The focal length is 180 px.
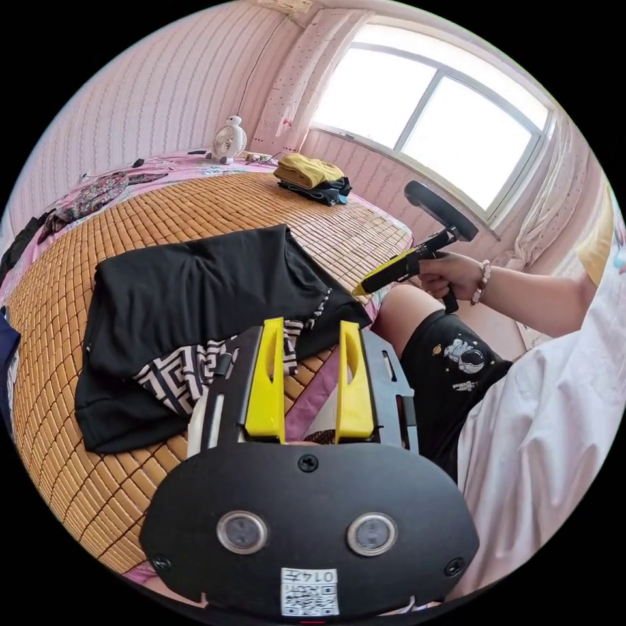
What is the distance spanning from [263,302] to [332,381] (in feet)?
0.512

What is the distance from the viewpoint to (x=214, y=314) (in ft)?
0.739

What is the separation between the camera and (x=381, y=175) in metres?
1.161

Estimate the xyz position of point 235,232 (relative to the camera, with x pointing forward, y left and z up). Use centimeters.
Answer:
(32.0, 16.1, 16.9)

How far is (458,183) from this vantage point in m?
0.976

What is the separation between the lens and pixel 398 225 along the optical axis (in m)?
0.815

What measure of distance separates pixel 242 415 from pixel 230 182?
0.808 meters

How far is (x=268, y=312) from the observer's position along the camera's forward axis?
0.255 m

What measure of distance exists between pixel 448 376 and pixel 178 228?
1.933 feet

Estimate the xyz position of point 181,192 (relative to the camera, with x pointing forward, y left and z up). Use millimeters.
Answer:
(418, 442, 410)

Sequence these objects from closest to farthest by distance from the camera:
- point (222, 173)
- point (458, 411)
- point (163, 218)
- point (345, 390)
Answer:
point (345, 390)
point (458, 411)
point (163, 218)
point (222, 173)

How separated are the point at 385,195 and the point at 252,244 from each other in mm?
1442

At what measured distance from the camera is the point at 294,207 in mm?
534

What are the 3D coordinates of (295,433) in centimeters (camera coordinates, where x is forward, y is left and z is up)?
(20.4, 2.6, -14.7)

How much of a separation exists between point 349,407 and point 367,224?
722mm

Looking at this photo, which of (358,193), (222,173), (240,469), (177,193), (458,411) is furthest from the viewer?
(358,193)

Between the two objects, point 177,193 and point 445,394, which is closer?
point 445,394

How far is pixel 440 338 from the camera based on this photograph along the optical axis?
259 mm

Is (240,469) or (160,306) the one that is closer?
(240,469)

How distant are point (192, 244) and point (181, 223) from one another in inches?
5.24

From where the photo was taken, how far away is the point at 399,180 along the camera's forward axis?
112.8 cm

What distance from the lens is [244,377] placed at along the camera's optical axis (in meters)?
0.077

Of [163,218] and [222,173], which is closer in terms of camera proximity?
[163,218]
